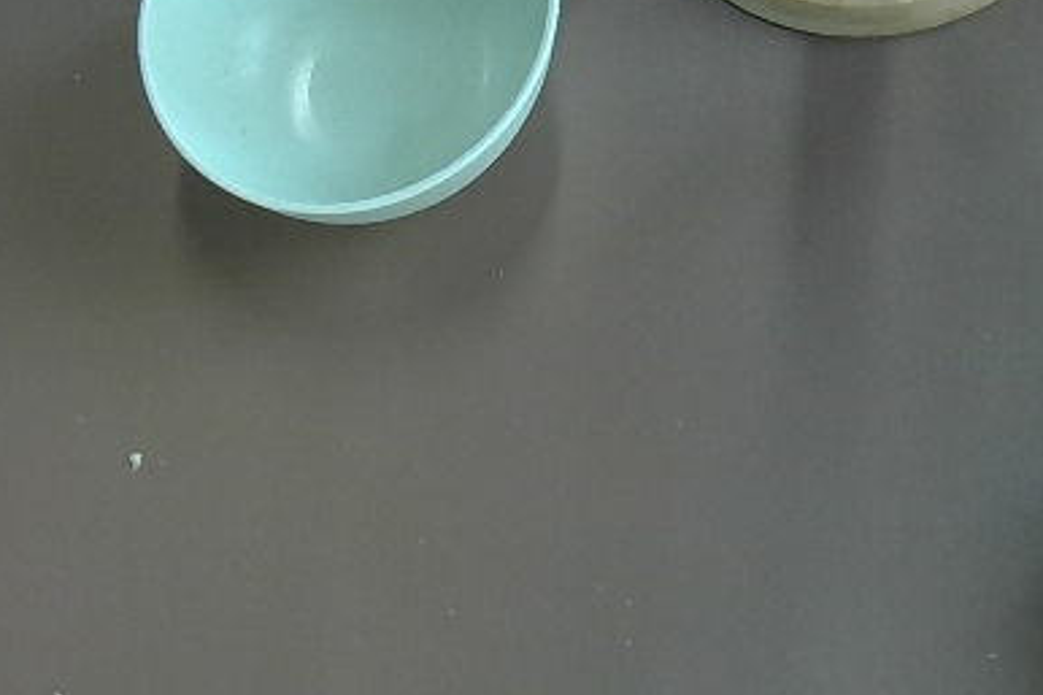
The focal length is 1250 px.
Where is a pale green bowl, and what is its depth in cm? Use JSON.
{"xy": [349, 12], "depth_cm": 43.4}
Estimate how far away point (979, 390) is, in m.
0.38
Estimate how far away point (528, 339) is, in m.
0.41
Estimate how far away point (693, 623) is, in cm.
38.4
